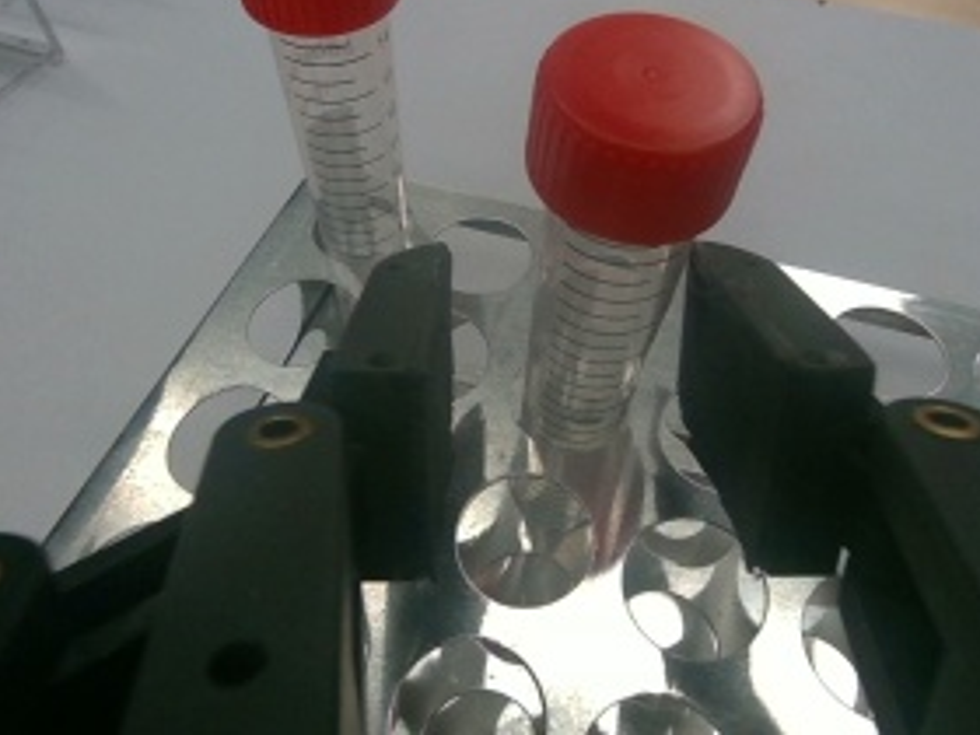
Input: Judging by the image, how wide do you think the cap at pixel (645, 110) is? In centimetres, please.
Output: 1.9
